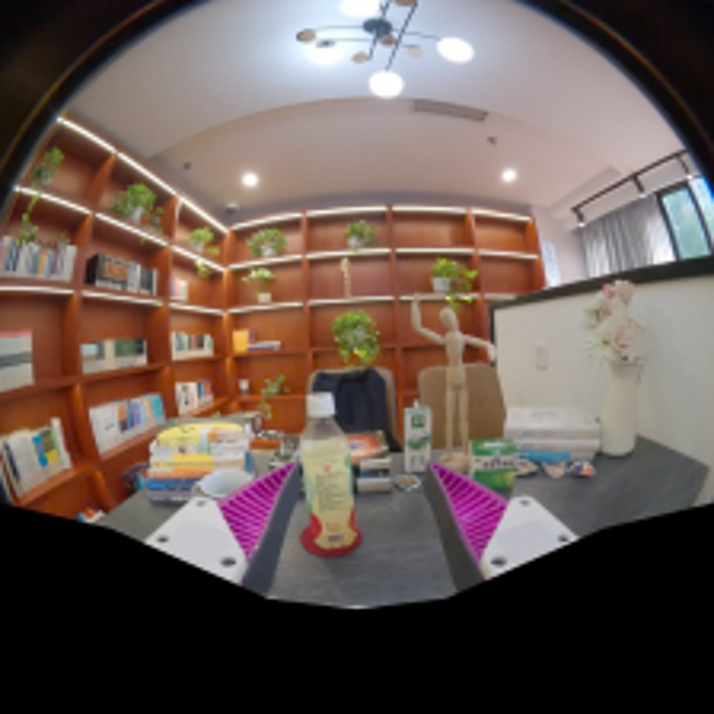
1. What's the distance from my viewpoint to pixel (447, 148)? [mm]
Roughly 1561 millimeters from the viewpoint.
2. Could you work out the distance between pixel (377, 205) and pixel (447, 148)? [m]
roughly 0.91 meters
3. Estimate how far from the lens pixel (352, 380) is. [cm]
117 centimeters.
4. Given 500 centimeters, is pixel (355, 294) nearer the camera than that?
yes
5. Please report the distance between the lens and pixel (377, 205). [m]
Its depth is about 2.32 meters.
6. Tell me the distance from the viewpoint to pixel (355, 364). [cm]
Its depth is about 238 centimeters.
